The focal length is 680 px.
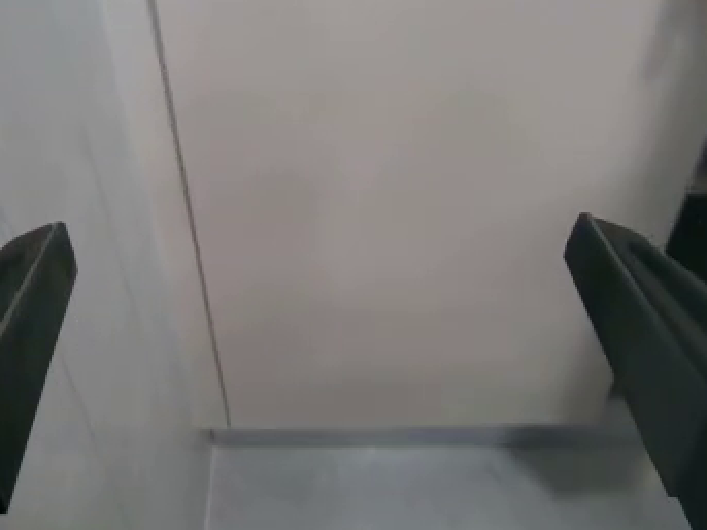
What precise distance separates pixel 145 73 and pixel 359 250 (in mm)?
235

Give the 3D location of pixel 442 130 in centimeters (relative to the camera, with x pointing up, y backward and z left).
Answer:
(10.3, -52.5, -6.6)

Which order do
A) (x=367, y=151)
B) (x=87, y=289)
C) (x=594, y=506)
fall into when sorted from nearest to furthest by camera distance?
(x=87, y=289) < (x=367, y=151) < (x=594, y=506)

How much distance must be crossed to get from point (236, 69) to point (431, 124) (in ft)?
0.505

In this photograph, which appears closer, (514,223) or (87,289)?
(87,289)

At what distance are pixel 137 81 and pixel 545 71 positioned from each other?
29.7 centimetres

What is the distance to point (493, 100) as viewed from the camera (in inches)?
20.12

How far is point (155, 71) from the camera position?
47.4 centimetres

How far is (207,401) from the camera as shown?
0.707 meters

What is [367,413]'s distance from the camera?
748 millimetres

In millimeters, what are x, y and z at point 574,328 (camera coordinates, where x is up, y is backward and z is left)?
(-62, -675, -211)

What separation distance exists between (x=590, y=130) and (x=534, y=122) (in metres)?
0.044

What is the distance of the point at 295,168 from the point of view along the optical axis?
537 millimetres

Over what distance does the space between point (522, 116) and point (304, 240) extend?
0.665 ft

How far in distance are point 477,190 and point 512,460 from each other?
0.414 m

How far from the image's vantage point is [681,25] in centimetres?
48.6

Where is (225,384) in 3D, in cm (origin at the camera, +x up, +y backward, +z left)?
(-12.7, -70.2, 13.7)

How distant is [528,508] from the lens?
79.1 centimetres

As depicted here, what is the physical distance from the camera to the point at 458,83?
501 mm

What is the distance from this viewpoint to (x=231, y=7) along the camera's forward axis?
1.487ft

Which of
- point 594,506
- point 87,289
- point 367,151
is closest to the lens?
point 87,289

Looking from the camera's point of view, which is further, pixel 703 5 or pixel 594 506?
pixel 594 506

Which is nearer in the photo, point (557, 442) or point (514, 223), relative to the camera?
point (514, 223)
